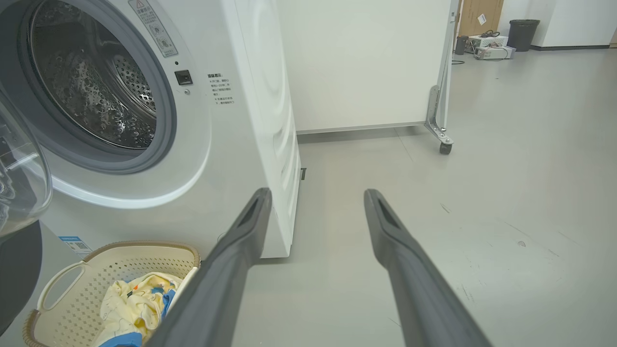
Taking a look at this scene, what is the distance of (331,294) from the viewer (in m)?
0.534

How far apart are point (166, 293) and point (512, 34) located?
3.534 metres

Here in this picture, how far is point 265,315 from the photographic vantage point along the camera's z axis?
19.90 inches

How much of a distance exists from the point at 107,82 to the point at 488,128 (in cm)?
150.6

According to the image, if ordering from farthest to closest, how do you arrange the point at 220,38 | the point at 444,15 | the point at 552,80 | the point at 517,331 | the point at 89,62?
the point at 552,80 > the point at 444,15 > the point at 89,62 > the point at 517,331 > the point at 220,38

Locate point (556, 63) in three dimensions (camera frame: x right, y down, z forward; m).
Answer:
(2.218, -0.992, 2.097)

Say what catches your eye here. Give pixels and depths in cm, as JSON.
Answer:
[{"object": "dark bin", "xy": [518, 34], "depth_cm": 241.8}, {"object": "basket", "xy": [120, 261], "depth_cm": 53.4}]

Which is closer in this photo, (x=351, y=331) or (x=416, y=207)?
(x=351, y=331)

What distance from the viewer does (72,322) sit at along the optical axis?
43.8 cm

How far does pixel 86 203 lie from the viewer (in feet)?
1.629

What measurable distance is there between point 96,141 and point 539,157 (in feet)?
4.620

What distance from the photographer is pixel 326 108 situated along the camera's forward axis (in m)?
1.044

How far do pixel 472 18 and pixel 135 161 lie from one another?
10.903ft

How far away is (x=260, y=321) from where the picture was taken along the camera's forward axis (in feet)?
1.624

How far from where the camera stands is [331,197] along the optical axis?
829 millimetres

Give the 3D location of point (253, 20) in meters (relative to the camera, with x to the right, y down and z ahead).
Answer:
(-0.097, -0.266, 0.432)

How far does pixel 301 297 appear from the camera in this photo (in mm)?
533

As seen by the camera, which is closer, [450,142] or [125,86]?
[125,86]
